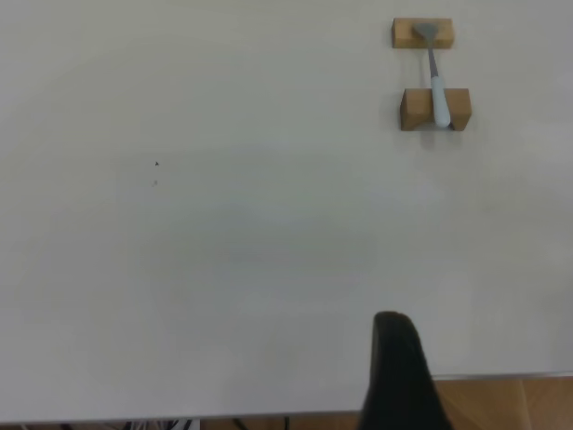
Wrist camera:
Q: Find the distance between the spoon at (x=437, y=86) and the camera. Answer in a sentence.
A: From the viewpoint of this photo, the spoon at (x=437, y=86) is 535 millimetres away.
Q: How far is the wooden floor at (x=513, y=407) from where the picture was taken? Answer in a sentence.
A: Relative to the camera, the wooden floor at (x=513, y=407) sits at a depth of 1294 millimetres.
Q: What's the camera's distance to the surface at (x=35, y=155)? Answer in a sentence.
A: Relative to the camera, the surface at (x=35, y=155) sits at a depth of 546 millimetres.
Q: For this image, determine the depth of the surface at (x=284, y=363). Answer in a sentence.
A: The distance from the camera to the surface at (x=284, y=363) is 461 millimetres.
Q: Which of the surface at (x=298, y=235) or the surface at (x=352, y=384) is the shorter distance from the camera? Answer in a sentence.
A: Between the surface at (x=298, y=235) and the surface at (x=352, y=384), the lens is nearest to the surface at (x=352, y=384).
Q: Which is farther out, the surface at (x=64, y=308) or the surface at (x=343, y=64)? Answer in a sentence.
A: Of the surface at (x=64, y=308) and the surface at (x=343, y=64), the one farther from the camera is the surface at (x=343, y=64).
